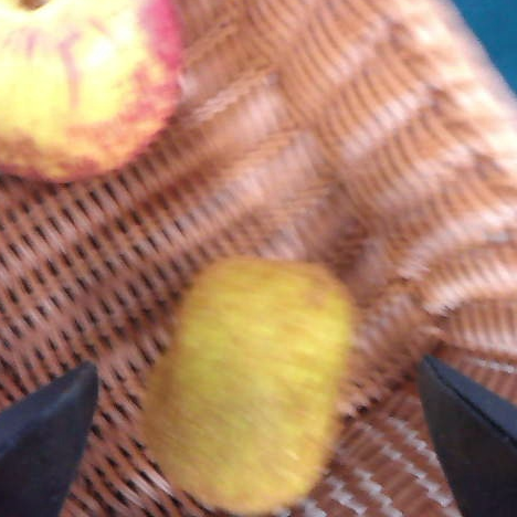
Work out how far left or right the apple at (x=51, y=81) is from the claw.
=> left 47 mm
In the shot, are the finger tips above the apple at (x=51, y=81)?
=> no
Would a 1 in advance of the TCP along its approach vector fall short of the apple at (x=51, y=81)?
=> no
